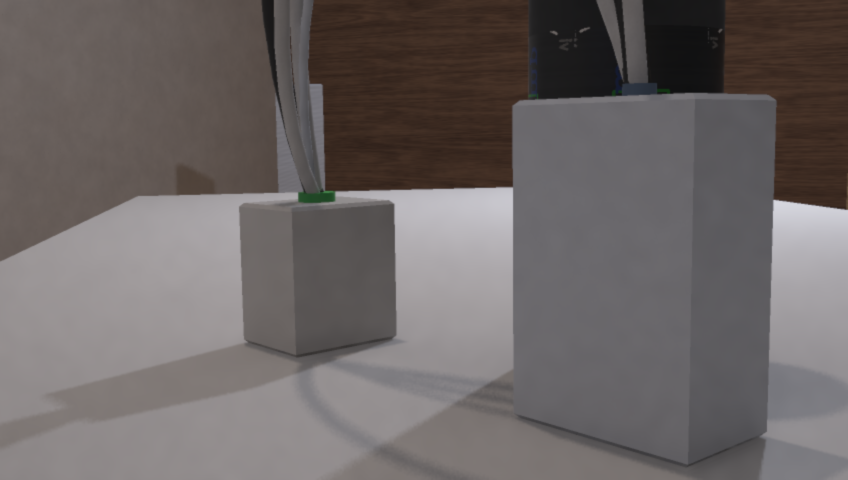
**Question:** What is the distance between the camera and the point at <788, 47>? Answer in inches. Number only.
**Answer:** 128.6

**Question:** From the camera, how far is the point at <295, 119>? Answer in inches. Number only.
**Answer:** 18.2

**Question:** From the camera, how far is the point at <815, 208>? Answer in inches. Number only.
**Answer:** 50.5

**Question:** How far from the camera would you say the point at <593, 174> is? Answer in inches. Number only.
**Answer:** 13.2

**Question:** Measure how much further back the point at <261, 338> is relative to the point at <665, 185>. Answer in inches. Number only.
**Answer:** 7.4

